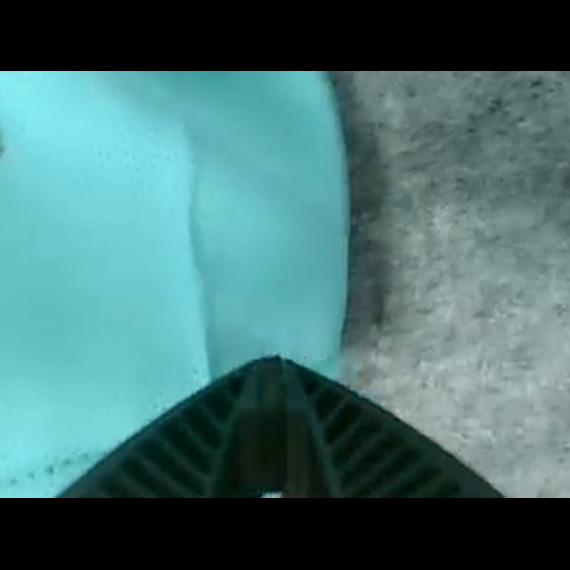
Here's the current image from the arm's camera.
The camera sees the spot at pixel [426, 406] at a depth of 18.6 cm.
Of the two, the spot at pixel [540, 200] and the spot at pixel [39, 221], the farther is the spot at pixel [540, 200].
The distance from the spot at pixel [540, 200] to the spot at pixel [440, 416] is 5.0 cm.
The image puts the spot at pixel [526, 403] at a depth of 18.1 cm.
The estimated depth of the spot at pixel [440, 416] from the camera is 18.6 cm.
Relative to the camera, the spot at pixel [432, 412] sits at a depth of 18.6 cm.
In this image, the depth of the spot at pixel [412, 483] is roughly 10.0 cm.
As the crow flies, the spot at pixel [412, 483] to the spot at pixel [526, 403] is 8.9 cm.
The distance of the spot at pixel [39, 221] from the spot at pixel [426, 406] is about 9.6 cm.
